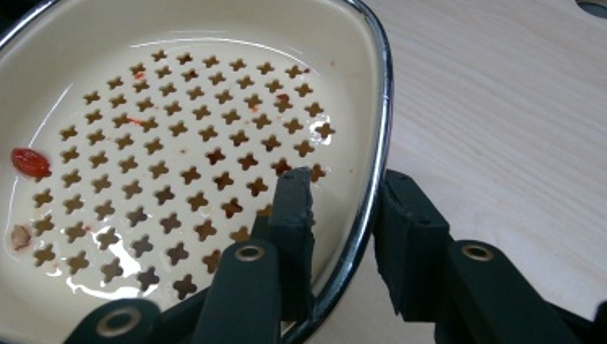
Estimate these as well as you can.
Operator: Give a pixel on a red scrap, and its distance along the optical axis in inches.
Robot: 30,163, 4.7 in
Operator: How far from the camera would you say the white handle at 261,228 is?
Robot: I can't see the white handle here.
